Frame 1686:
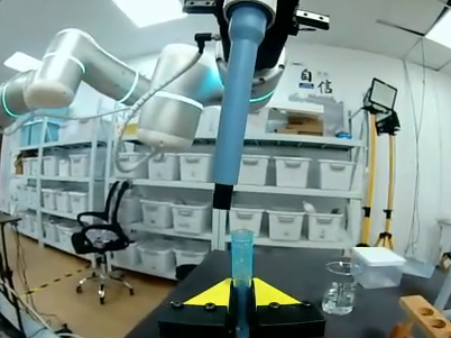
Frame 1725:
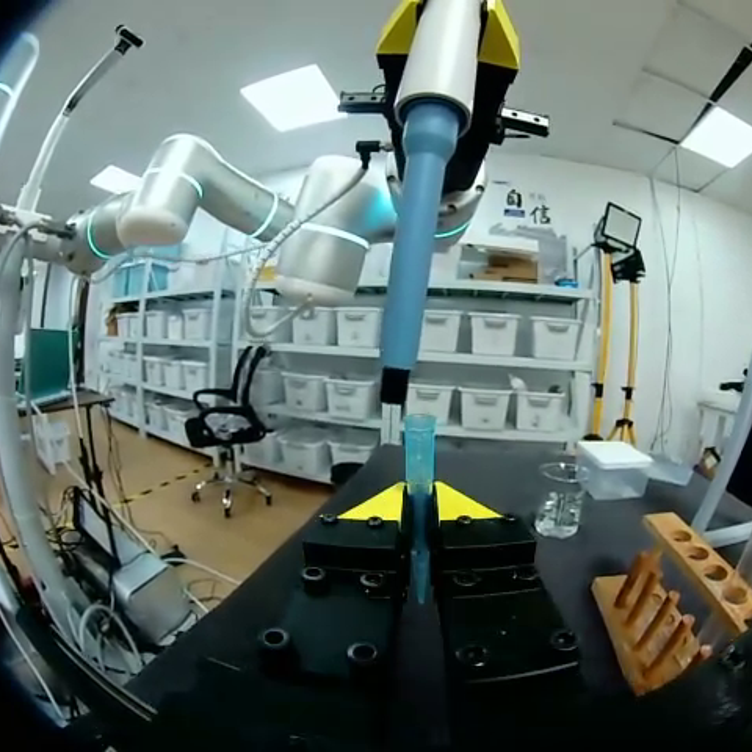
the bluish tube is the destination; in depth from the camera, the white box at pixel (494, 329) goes closer
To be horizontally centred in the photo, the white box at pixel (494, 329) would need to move left.
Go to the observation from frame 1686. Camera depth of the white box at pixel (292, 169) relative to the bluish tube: farther.
